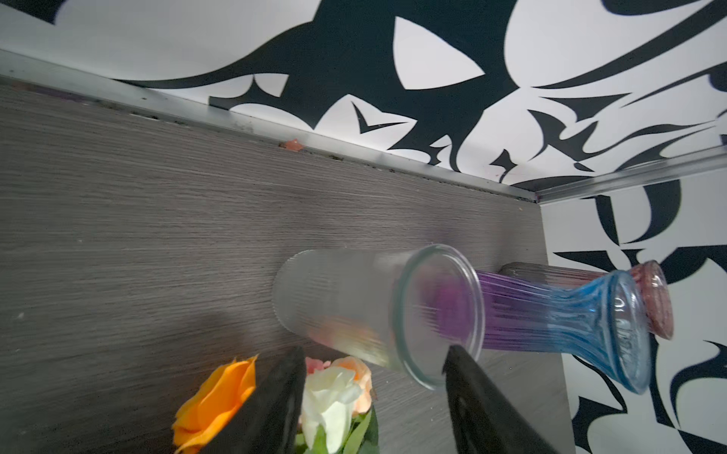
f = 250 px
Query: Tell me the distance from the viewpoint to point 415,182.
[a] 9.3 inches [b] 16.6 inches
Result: b
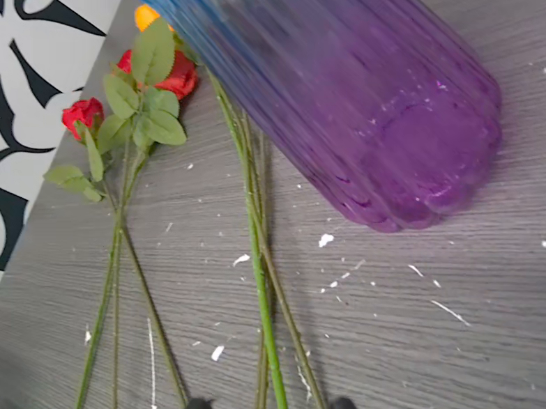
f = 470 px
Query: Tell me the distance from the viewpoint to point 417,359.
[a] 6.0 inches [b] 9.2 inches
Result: b
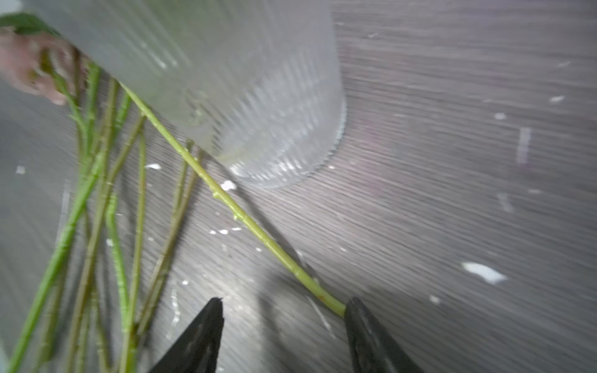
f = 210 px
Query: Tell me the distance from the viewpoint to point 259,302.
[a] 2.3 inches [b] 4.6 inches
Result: b
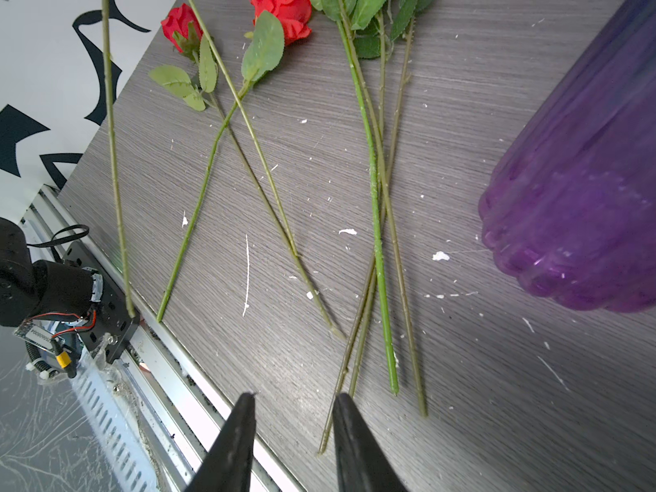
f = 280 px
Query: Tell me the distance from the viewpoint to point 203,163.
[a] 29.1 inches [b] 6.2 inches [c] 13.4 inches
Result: c
